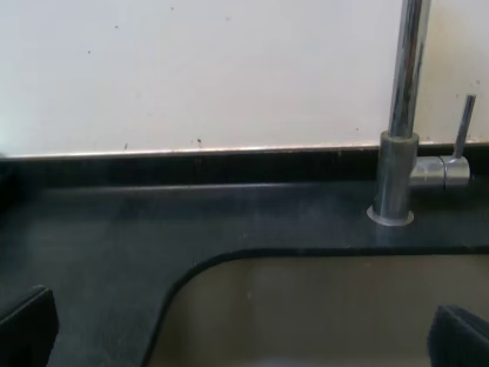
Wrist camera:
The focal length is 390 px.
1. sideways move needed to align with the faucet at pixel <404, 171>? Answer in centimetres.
15.8 centimetres right, roughly.
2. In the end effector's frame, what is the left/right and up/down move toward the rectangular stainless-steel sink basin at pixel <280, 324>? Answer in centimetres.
You'd move 3.1 centimetres right and 21.4 centimetres down.
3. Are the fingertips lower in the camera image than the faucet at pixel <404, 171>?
Yes.
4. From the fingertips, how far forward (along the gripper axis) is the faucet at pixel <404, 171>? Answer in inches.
About 10.9 inches.
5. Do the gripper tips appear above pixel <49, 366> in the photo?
Yes.
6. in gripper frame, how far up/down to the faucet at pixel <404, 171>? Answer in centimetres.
Move the gripper 10.2 centimetres down.
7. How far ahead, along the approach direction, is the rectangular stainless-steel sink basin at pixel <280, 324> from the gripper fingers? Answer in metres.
I'd say 0.181 metres.
